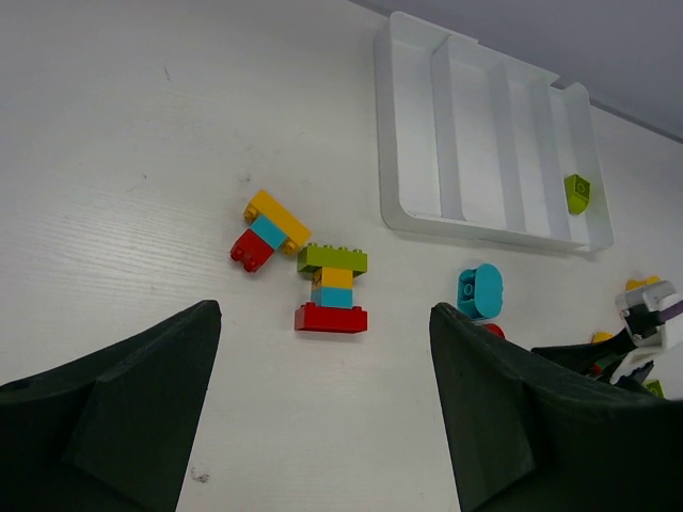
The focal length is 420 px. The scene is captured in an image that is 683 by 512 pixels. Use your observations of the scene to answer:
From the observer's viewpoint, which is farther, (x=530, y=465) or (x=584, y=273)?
(x=584, y=273)

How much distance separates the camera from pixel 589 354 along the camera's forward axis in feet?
1.284

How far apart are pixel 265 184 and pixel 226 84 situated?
115mm

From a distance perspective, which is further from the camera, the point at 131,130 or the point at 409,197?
the point at 409,197

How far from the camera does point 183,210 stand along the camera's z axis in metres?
0.385

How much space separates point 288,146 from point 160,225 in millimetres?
157

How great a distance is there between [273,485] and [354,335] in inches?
6.04

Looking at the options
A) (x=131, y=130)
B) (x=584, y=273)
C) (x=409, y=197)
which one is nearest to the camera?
(x=131, y=130)

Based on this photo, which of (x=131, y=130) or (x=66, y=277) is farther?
(x=131, y=130)

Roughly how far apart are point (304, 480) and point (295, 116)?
1.196 ft

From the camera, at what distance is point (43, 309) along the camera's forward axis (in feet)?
1.063

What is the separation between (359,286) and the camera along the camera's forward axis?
0.436 metres

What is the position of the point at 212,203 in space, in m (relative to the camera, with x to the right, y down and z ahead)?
(-0.119, -0.057, 0.397)

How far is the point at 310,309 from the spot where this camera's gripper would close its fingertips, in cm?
23.0

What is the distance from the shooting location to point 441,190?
19.85 inches

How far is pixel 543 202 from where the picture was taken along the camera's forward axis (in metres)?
0.575

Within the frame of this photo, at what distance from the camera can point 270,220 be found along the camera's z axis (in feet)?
1.252

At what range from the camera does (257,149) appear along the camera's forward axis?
1.408 ft

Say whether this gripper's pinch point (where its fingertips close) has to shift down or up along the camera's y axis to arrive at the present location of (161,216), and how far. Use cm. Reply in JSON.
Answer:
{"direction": "up", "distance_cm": 5.9}

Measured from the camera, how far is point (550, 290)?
541 millimetres

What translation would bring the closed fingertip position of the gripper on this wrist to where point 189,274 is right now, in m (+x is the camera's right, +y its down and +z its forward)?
(-0.127, -0.006, 0.224)

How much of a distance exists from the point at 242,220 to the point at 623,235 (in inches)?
22.73

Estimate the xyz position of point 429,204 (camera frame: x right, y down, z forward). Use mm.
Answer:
(110, -69, 496)

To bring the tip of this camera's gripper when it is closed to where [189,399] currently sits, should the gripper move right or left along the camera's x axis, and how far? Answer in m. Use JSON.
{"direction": "left", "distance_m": 0.037}

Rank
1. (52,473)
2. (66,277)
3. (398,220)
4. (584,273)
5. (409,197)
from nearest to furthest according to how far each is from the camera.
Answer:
(52,473)
(66,277)
(398,220)
(409,197)
(584,273)

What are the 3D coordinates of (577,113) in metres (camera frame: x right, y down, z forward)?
(0.367, -0.227, 0.629)

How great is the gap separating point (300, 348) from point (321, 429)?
0.077 meters
